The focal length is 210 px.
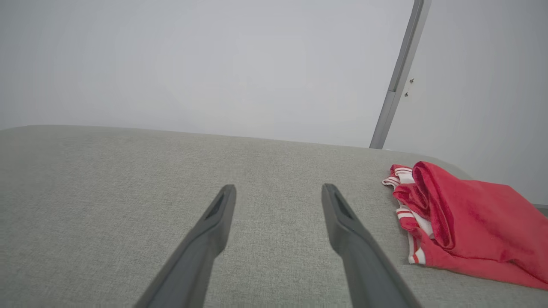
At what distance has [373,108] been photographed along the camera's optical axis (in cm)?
60.2

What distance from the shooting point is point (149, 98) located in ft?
1.95

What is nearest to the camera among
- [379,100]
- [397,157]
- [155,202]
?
[155,202]

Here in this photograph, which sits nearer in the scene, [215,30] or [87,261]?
[87,261]

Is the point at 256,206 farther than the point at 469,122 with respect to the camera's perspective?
No

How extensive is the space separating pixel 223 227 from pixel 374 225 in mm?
219

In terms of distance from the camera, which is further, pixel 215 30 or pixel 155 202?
pixel 215 30

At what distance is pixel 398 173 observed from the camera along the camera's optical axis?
1.012 feet

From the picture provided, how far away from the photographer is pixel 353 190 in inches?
11.69

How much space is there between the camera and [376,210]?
265 mm

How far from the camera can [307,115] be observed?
2.022ft

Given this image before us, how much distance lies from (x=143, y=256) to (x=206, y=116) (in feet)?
1.57

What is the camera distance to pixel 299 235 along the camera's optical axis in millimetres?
225

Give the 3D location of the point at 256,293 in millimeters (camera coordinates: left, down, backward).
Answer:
(14, 120, -176)

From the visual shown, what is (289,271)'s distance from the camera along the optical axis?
0.19 meters

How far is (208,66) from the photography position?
0.55 m

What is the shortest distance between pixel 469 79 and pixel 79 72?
3.597 ft

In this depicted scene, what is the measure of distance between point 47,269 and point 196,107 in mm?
490

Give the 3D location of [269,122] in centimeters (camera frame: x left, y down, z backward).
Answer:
(1.0, -9.0, -62.8)

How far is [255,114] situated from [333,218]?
0.56 metres

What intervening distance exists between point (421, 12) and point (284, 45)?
0.34m

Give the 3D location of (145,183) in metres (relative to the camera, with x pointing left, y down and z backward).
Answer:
(0.170, 0.042, -0.278)

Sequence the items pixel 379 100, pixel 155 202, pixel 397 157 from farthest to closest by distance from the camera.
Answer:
pixel 379 100, pixel 397 157, pixel 155 202
